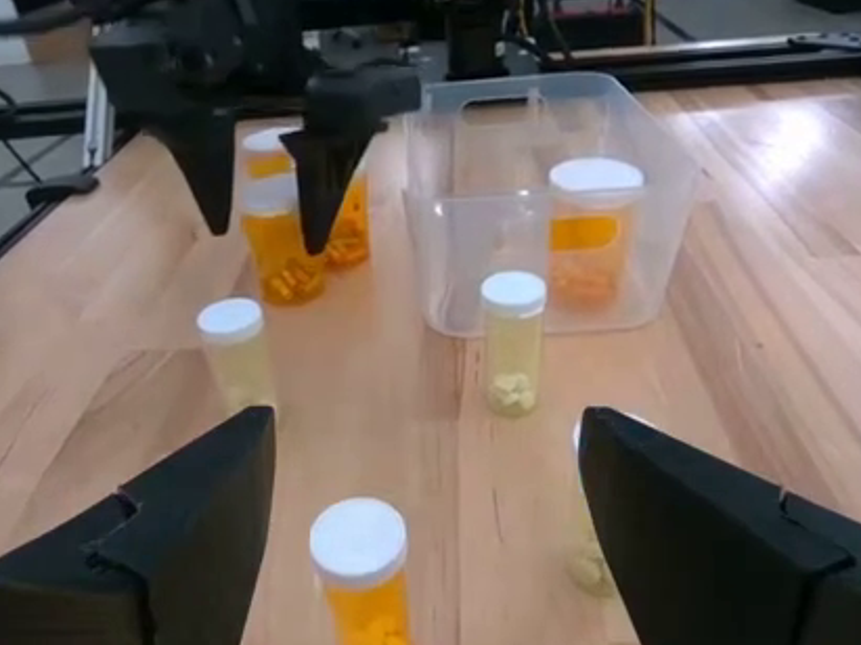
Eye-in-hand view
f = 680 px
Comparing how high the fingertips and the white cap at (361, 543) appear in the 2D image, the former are higher.
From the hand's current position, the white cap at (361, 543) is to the left.
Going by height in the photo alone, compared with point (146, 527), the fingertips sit higher.
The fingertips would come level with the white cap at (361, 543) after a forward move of 44 millimetres.
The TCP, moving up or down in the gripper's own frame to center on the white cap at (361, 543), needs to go 58 millimetres down.
